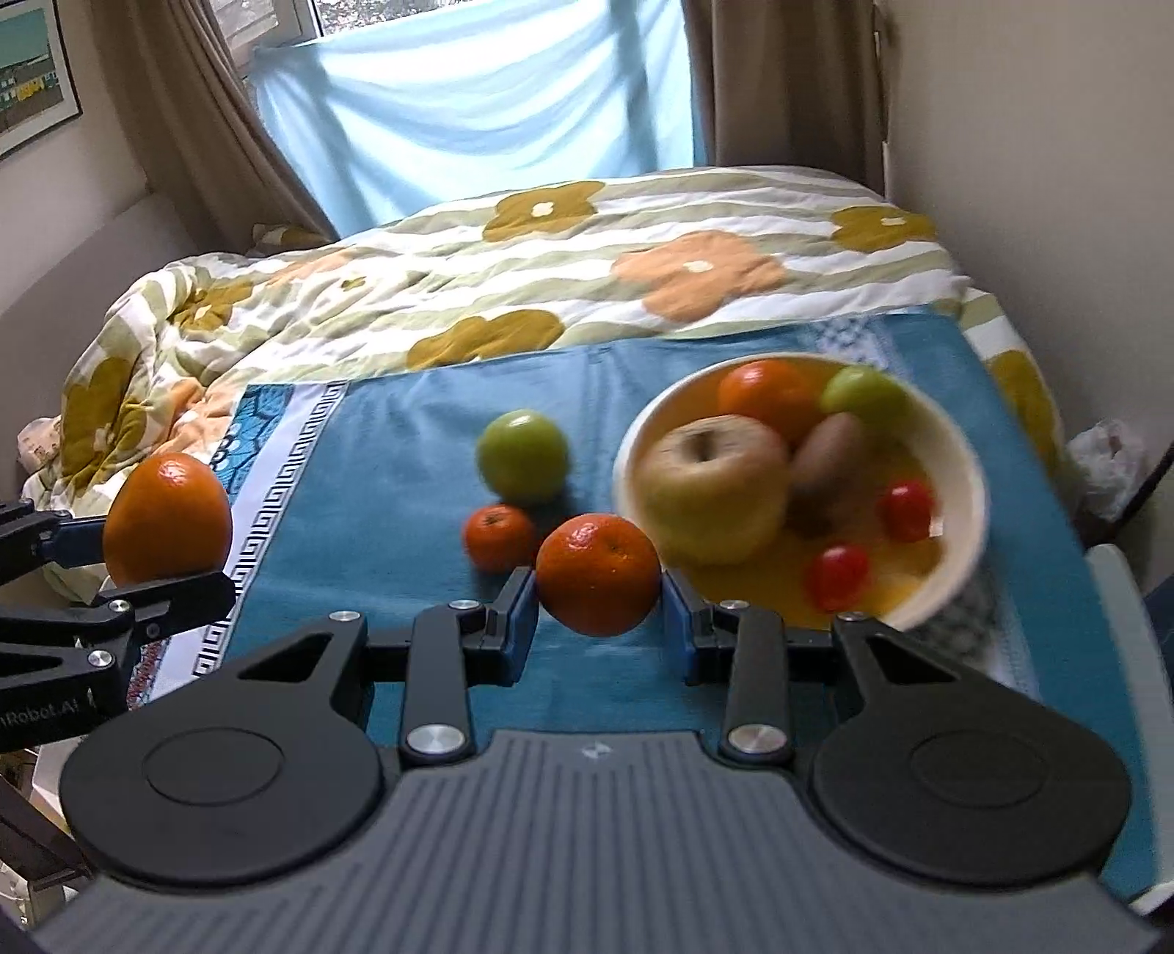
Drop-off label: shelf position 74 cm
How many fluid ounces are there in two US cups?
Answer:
16 fluid ounces
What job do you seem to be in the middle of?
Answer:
I seem to be moving pieces of fruit, perhaps into or out of the bowl.
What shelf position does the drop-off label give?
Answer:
74 cm
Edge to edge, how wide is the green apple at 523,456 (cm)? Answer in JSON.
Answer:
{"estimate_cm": 5.4}
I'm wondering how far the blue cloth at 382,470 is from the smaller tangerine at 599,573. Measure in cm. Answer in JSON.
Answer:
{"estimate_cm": 29.4}
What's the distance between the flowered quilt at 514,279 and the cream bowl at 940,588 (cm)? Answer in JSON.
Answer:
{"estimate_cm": 88.3}
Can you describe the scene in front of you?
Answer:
I'm looking at a bedroom where a blue cloth is spread out in front of a bed with a striped, flowered quilt. A pale bowl of fruit and red tomato-like items sits on the cloth, with a few more pieces of fruit beside it. My gripper is holding an orange fruit, and another gripper on the left holds one too.
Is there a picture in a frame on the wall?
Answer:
Yes, a framed picture hangs on the wall at the upper left.
